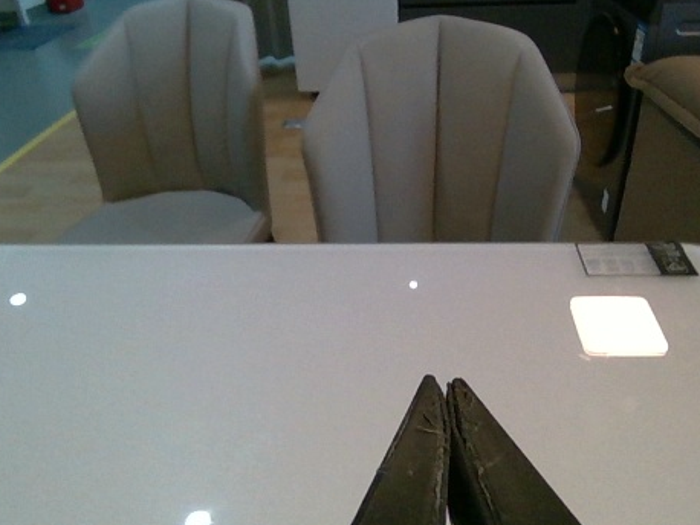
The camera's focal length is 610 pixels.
Q: Estimate depth: the spot at <393, 121>. No need to be exact. Don't use digits.
A: one thousand nine millimetres
Q: Where along the depth axis is the spot at <483, 75>, counting from the camera? No need to be exact. Don't use digits.
A: nine hundred eighty millimetres
Q: which one is more distant the spot at <210, 417> or the spot at <462, 498>
A: the spot at <210, 417>
